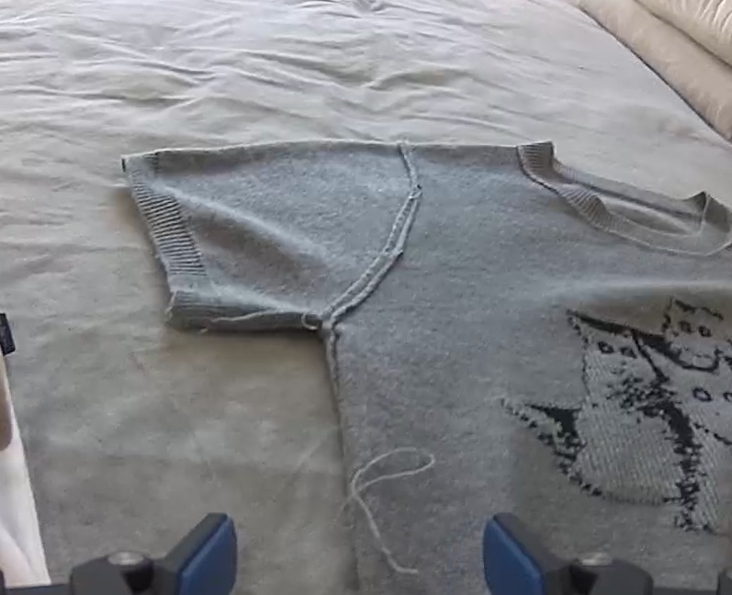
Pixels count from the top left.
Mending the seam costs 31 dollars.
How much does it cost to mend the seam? 31 dollars
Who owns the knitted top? The photo can't tell me that.
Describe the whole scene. A grey knitted garment with exposed seams and a dark pattern on its front is spread out on a pale, wrinkled fabric surface. A loose thread lies near its side, and part of a white item shows at the left edge. Two blue and black gripper jaws reach in from the bottom.
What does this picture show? A grey short-sleeved knitted top lies inside out on a pale, wrinkled sheet, with the gripper's two jaws at the bottom edge.
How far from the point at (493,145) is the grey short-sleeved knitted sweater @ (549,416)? 29.1 cm
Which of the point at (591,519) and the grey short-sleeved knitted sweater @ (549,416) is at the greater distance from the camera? The grey short-sleeved knitted sweater @ (549,416)
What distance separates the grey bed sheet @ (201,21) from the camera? 60.7 cm
